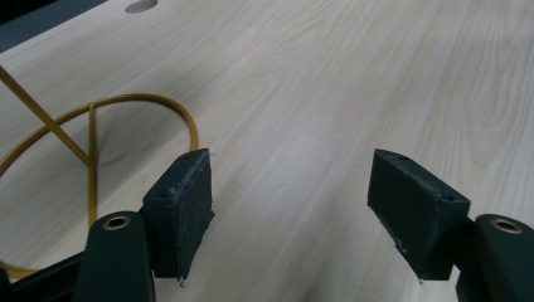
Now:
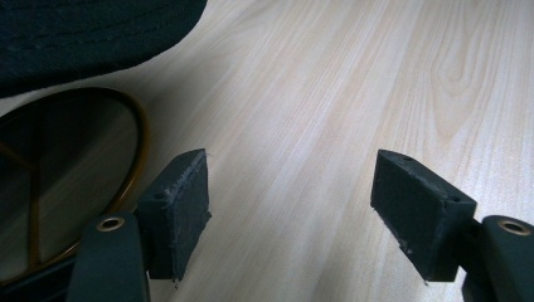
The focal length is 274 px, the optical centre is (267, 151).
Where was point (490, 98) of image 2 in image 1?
[523, 132]
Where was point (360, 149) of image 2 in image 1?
hidden
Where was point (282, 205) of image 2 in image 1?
[324, 217]
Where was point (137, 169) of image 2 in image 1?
hidden
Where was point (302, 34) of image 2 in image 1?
[340, 59]
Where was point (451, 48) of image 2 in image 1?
[484, 82]
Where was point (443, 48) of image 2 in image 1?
[476, 82]
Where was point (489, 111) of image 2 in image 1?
[522, 144]
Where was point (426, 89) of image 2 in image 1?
[460, 119]
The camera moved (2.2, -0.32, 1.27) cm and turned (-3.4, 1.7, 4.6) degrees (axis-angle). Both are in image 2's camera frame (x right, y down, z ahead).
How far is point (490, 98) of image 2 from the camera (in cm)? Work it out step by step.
Same point in image 1: (523, 132)
Lens distortion: small
With the camera's turn undone = (523, 132) rotated by (3.4, -1.7, -4.6) degrees = (507, 96)
Shift in x = 507 - 490 = 17 px
Pixels from centre = 507 - 267 = 240 px
Depth = (focal length * move right - pixels from centre * move ahead) / shift = (274 * 2.2 - 240 * 1.27) / 17 = (602.8 - 304.8) / 17 = 298 / 17 = 17.5 cm
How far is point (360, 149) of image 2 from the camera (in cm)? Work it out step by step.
Same point in image 1: hidden, so can't triangulate
Depth ~ 16.0 cm
